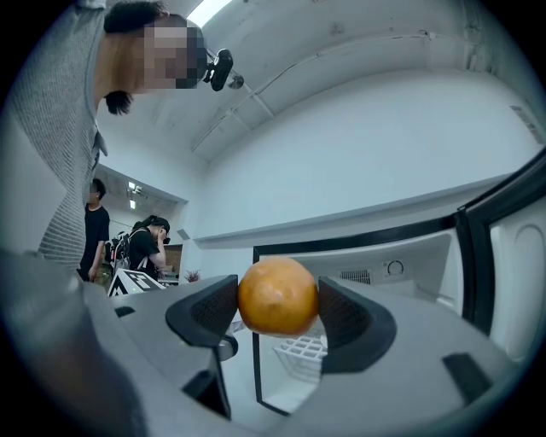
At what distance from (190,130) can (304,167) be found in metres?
2.526

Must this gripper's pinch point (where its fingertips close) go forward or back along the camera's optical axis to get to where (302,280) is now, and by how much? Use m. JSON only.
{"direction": "back", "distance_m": 0.020}

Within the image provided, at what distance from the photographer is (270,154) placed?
4.824 ft

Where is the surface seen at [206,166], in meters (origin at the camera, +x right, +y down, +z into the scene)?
(-1.489, -1.021, 2.488)

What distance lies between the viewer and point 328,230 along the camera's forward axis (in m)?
0.981

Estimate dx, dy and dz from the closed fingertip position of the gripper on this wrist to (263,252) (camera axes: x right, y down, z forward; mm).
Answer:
(-21, 35, 185)

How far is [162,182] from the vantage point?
169.6 centimetres

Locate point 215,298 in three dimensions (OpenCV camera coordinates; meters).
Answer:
(-0.035, 0.049, 0.063)

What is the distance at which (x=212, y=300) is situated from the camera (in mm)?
61

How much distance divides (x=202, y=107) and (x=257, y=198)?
80.90 inches

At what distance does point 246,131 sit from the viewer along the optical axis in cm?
202.7

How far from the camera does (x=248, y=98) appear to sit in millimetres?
1539

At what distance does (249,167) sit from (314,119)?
101.0cm

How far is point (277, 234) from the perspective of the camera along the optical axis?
1.220 meters

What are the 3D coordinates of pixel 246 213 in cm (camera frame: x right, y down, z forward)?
(-31.1, -0.5, 135.3)

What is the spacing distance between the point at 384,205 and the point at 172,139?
130.82 inches

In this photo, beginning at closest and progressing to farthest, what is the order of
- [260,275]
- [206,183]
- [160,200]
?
[260,275], [206,183], [160,200]

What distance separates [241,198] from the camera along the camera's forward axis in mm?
1494

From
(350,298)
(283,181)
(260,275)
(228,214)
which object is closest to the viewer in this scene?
(350,298)

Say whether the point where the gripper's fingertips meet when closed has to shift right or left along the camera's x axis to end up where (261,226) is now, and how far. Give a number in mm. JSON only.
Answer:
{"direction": "left", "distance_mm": 120}

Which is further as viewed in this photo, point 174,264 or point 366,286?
point 174,264

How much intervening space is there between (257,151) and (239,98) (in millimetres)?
1010

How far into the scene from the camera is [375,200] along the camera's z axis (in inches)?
28.59

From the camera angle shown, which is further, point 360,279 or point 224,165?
point 224,165

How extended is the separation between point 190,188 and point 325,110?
244.3 centimetres

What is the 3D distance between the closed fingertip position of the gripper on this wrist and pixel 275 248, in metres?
0.172

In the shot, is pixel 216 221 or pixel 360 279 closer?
pixel 360 279
